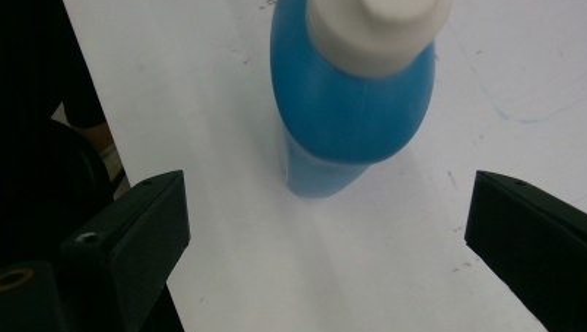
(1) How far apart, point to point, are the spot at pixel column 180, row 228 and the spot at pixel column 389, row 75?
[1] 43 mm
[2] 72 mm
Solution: [2] 72 mm
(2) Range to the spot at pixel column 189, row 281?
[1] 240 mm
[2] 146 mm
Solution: [1] 240 mm
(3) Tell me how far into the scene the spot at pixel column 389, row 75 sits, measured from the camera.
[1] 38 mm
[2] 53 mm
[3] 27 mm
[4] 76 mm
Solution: [4] 76 mm
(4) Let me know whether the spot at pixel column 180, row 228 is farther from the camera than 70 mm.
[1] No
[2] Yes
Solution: [2] Yes
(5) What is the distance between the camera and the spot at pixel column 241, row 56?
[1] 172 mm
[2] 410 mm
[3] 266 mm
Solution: [3] 266 mm
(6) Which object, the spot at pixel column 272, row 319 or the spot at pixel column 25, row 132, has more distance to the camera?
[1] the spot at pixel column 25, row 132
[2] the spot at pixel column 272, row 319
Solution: [1] the spot at pixel column 25, row 132
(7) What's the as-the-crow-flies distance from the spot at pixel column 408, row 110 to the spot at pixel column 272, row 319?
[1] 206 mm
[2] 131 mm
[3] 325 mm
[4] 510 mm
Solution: [1] 206 mm
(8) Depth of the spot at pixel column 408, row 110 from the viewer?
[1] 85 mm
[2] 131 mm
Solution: [1] 85 mm
